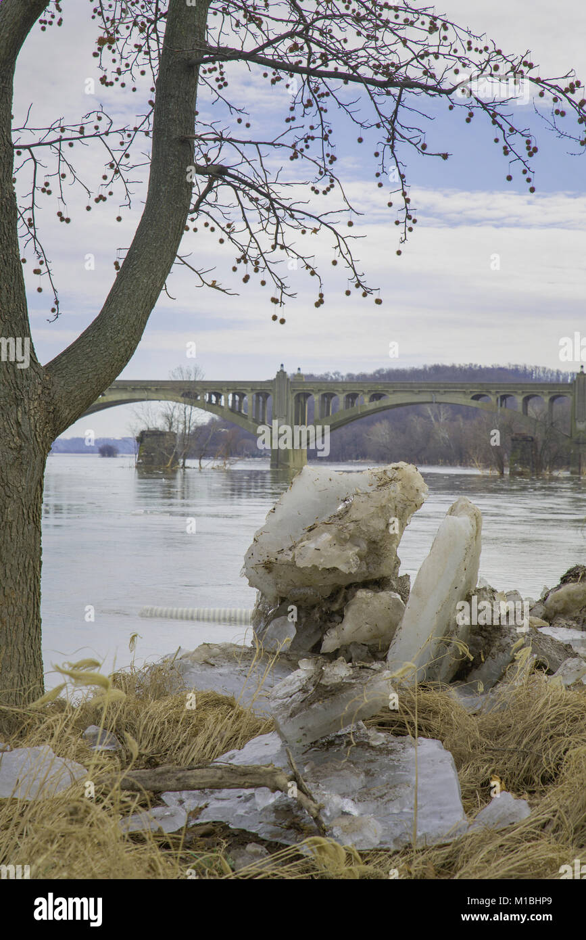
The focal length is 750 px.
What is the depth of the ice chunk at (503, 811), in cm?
287.5
